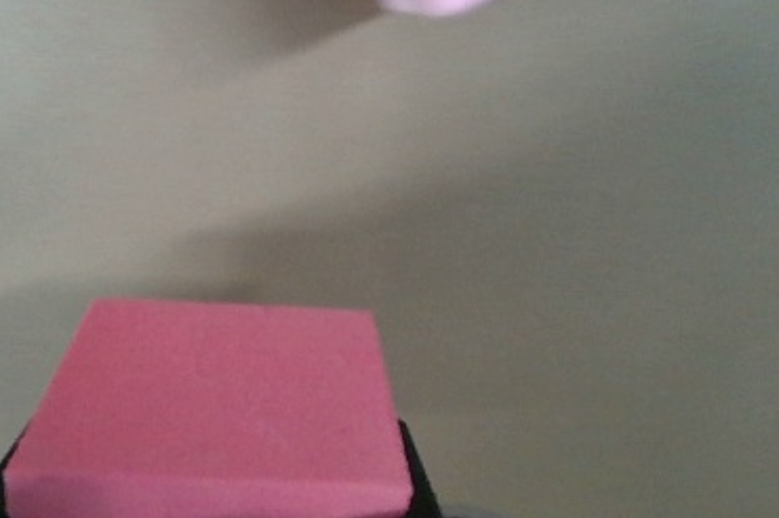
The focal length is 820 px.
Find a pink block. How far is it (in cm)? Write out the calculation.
Location: (209, 489)
Edge pixels: (7, 485), (409, 485)
Apparent span = 409 - 7 = 402 px
Actual span ≈ 5.9 cm
Depth = focal length * actual span / apparent span = 820 * 5.9 / 402 = 12.0 cm
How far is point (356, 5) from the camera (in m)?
0.21
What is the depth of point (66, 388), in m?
0.14
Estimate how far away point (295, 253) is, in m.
0.23
